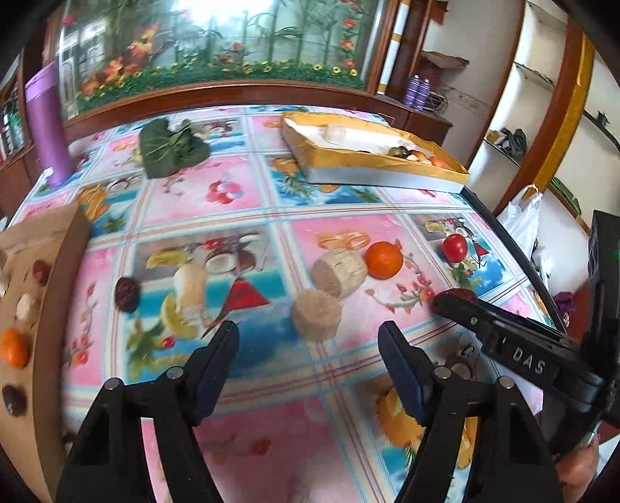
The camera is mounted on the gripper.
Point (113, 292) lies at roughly 142 millimetres from the camera.
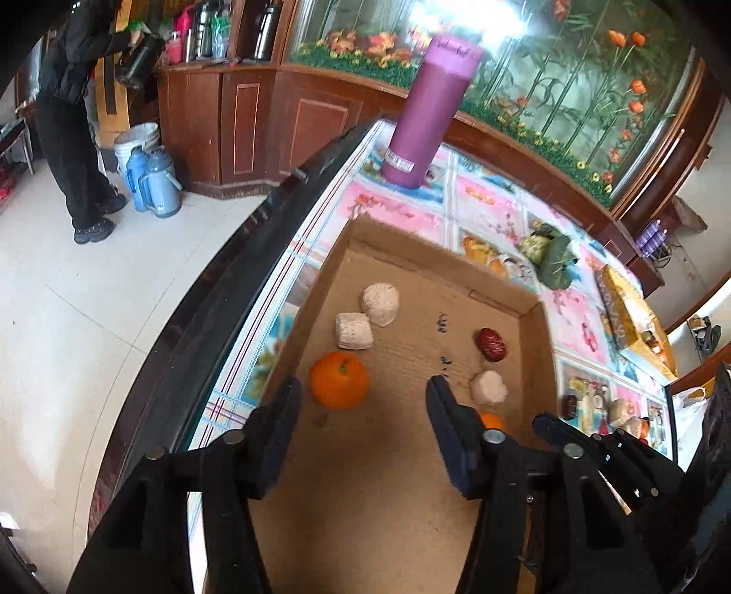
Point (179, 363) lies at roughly 161 millimetres from the camera.
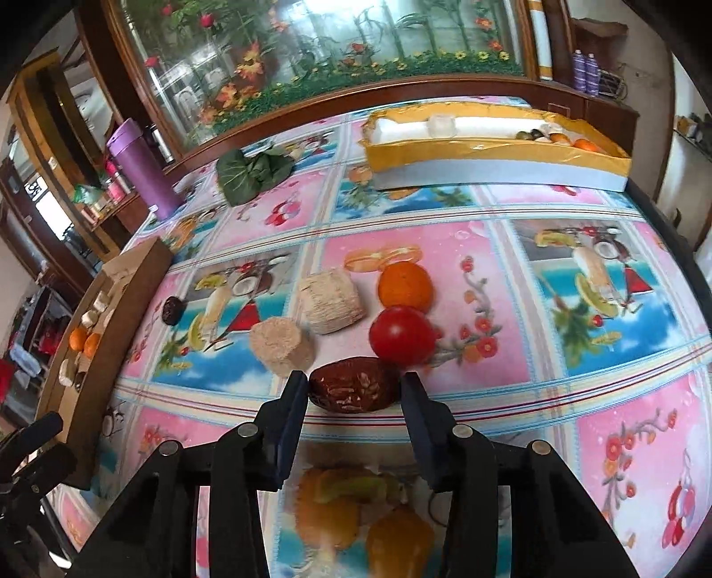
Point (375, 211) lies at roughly 224 millimetres from the camera.
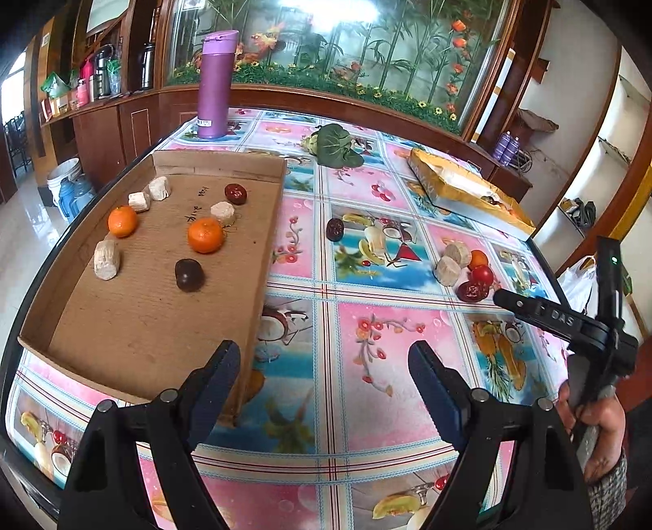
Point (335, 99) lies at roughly 1031 millimetres from the camera.
